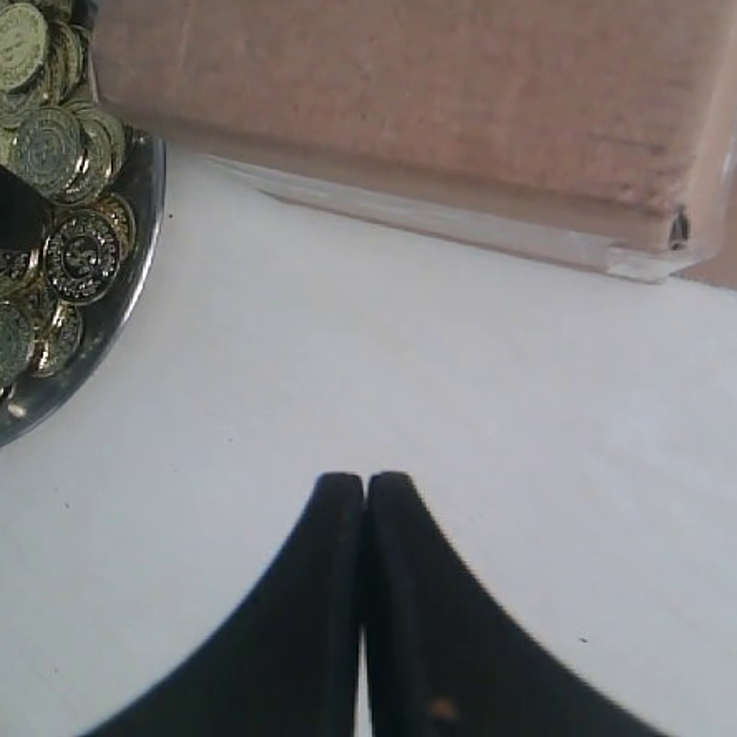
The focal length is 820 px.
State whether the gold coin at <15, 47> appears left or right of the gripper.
It's left for the gold coin at <15, 47>.
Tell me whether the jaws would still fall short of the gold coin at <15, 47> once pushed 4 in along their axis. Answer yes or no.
Yes.
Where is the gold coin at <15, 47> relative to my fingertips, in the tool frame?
Shift 5.1 in to the left, 2.2 in up and 9.1 in forward.
